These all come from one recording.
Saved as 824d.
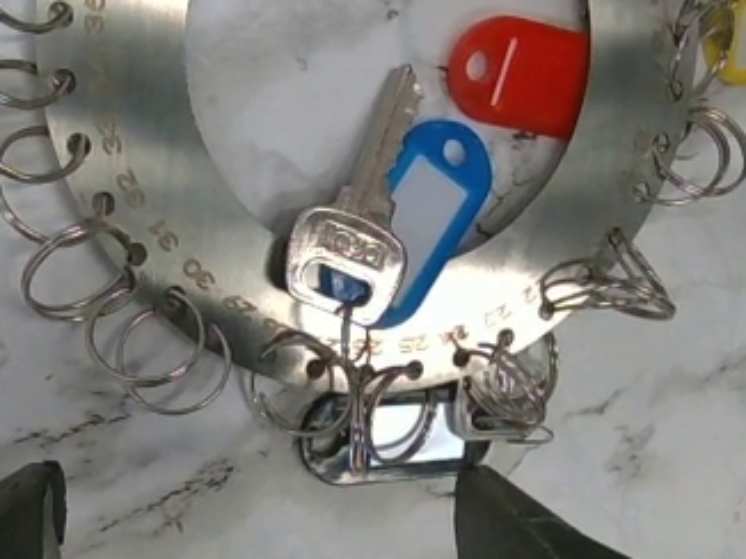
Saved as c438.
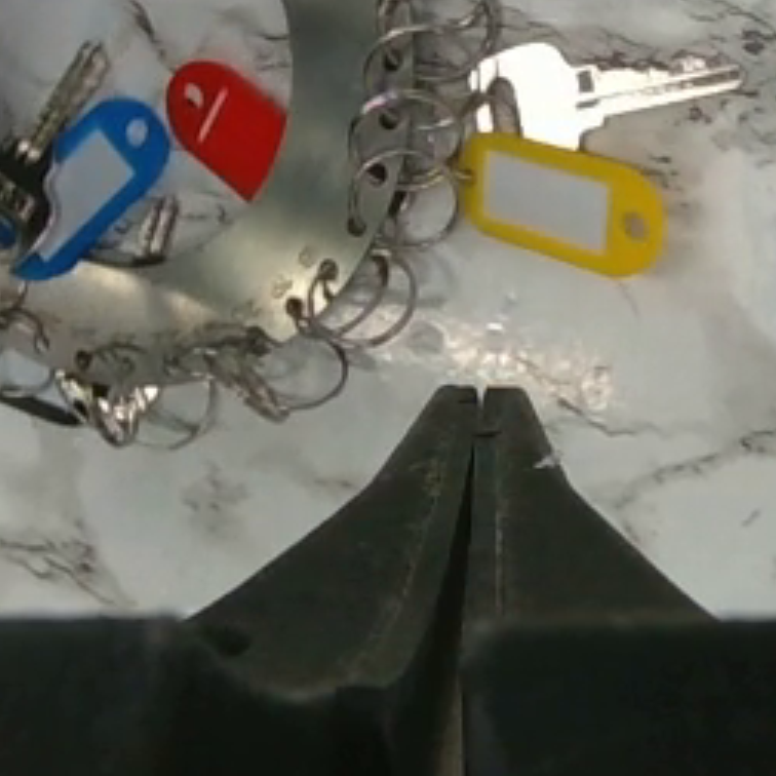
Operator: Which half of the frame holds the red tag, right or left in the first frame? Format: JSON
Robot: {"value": "right"}
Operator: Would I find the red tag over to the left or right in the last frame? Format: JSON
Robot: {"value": "left"}
